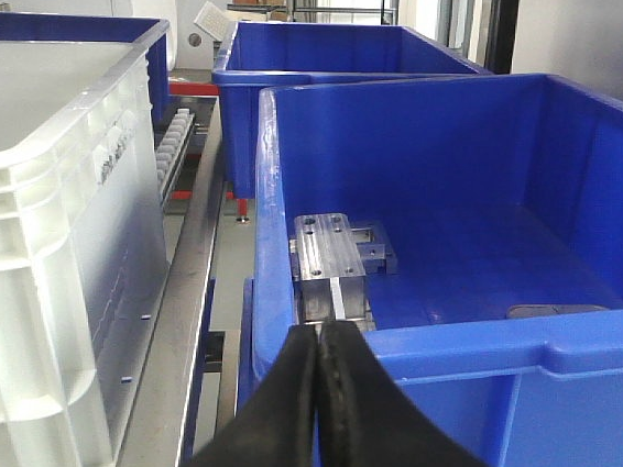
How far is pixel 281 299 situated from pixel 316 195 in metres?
0.447

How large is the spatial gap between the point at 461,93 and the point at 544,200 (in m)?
0.155

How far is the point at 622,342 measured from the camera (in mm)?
204

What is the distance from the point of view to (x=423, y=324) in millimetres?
485

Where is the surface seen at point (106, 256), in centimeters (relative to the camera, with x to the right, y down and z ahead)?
(-13.9, 1.6, 37.8)

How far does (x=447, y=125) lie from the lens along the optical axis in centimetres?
62.6

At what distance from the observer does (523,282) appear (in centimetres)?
52.6

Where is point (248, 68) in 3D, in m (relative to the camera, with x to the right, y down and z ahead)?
(-0.116, -0.303, 1.004)

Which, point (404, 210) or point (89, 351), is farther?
point (404, 210)

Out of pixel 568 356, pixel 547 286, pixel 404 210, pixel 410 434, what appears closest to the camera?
pixel 410 434

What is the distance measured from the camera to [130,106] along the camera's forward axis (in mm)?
401

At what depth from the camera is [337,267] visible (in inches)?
19.03

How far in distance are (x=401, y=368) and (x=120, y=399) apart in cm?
26.1

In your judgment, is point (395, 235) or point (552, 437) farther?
point (395, 235)

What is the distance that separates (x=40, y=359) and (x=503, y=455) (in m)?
0.217

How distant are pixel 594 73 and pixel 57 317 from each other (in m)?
0.688

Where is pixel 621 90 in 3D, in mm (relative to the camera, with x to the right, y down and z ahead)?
(371, -172, 657)

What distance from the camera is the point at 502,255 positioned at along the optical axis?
1.896 ft

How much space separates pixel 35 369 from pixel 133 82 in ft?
0.723

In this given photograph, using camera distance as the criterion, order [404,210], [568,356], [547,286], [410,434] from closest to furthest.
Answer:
[410,434], [568,356], [547,286], [404,210]

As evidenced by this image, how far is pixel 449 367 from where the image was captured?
7.96 inches

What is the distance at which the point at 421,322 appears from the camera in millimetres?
489

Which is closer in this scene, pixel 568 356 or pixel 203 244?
pixel 568 356
